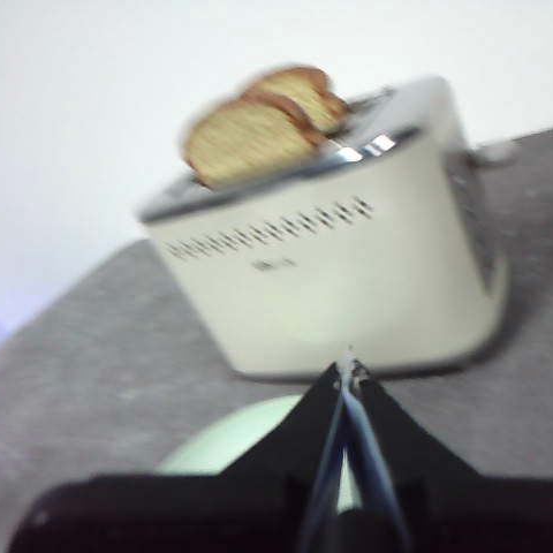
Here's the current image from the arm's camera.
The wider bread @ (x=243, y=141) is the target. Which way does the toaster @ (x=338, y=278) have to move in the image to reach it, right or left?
left

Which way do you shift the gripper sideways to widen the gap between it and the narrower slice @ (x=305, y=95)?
right

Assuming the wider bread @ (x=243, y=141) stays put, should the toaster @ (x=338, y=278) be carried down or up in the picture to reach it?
up

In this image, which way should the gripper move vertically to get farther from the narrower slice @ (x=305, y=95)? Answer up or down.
down

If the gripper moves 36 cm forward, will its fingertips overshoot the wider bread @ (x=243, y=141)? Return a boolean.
true

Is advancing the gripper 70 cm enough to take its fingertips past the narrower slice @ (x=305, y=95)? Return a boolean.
true

